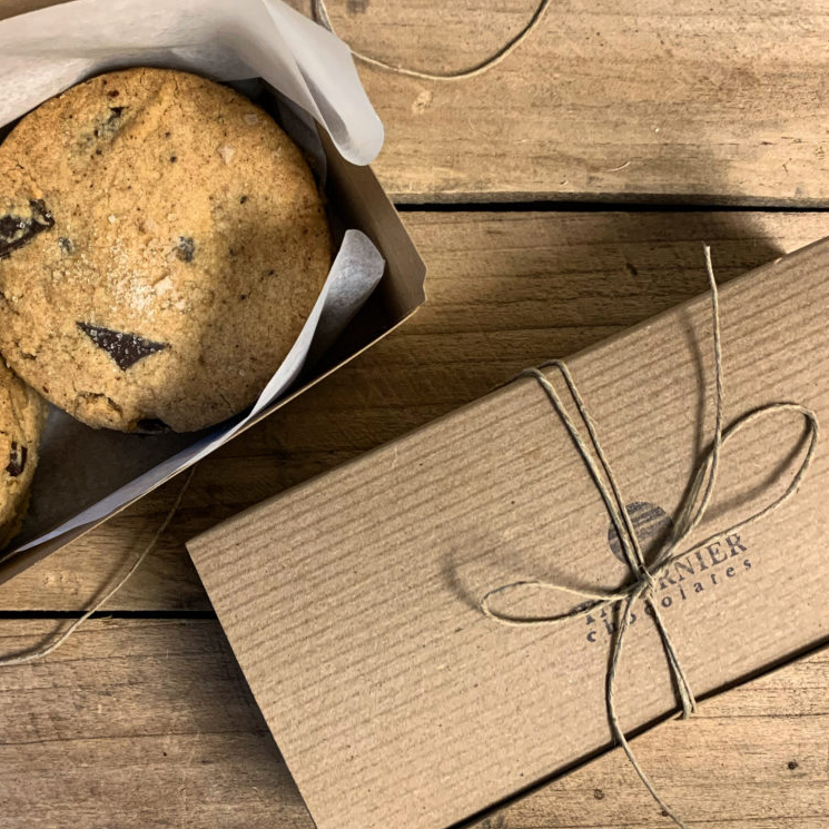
Query: what depth is the cookie seen at 149,249 at
[centimeters]
Result: From the lens, the cookie seen at 149,249 is about 24.9 cm away.
Query: From where the camera sits, does point 664,552 lie nearer than point 724,9?
Result: Yep.
Query: Compute the norm of the vector from point 751,186 to the cookie seen at 149,249. [centimeters]
Result: The distance from point 751,186 to the cookie seen at 149,249 is 13.9 cm.
Query: What depth does the camera see the knotted twine seen at 630,533 at in centimeters?
Result: The distance from the camera to the knotted twine seen at 630,533 is 24.6 cm.
Query: Estimate the distance between the camera and the chocolate chunk seen at 120,345. [centimeters]
Result: The depth of the chocolate chunk seen at 120,345 is 25.2 cm.
Query: Could you tell me how far apart the knotted twine seen at 630,533 and the chocolate chunk seen at 120,345 really are in centimeters?
Result: Between the knotted twine seen at 630,533 and the chocolate chunk seen at 120,345, the distance is 10.7 cm.
Query: How far is point 461,692 from point 664,552 in centimeters?
Result: From point 461,692 to point 664,552 it is 4.8 cm.
